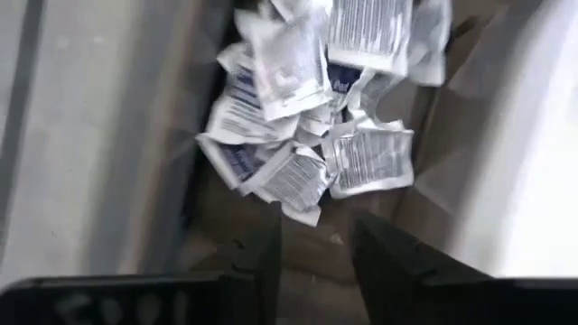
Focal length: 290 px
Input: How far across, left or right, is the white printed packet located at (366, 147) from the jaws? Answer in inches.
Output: I'd say 1.2 inches to the right.
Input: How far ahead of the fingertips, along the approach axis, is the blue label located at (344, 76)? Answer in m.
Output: 0.056 metres in the pointing direction.
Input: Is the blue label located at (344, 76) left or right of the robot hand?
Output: That's right.
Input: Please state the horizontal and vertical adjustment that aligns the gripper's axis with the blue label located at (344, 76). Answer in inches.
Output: Move 0.6 inches to the right and 1.9 inches up.
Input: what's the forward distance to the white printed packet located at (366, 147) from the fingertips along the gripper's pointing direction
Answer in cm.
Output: That'd be 5.6 centimetres.
